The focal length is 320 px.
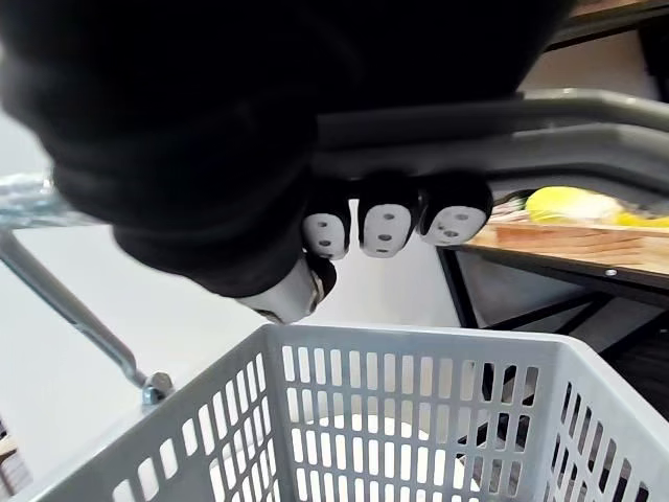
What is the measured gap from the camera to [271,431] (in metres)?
0.28

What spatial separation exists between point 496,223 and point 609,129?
53.1 centimetres

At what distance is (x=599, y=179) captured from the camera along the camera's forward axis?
67 mm

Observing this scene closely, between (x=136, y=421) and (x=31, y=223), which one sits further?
(x=136, y=421)

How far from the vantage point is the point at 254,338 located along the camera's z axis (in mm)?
273

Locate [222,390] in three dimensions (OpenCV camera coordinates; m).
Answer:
(-0.075, 0.092, 0.228)

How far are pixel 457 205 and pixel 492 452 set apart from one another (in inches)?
10.01

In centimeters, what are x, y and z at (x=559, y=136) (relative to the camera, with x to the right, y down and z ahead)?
(4.6, -2.5, 6.1)

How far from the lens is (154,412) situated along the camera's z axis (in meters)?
0.17

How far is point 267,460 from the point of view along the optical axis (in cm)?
27.0

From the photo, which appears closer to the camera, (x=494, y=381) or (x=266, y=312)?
(x=266, y=312)

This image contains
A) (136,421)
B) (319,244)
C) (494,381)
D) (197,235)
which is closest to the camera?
(197,235)

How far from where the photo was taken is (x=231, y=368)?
237mm

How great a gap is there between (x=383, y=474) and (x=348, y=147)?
28.2 cm

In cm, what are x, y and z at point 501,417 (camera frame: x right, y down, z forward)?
(14.1, 12.4, 25.4)

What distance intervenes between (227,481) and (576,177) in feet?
0.85

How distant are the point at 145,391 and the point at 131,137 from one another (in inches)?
7.82

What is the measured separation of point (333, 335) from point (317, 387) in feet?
0.17

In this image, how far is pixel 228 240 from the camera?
63 millimetres

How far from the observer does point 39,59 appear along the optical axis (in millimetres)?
36

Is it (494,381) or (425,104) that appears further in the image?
(494,381)

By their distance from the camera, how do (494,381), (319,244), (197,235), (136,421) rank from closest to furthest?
(197,235) → (319,244) → (136,421) → (494,381)

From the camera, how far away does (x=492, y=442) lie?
0.807 ft
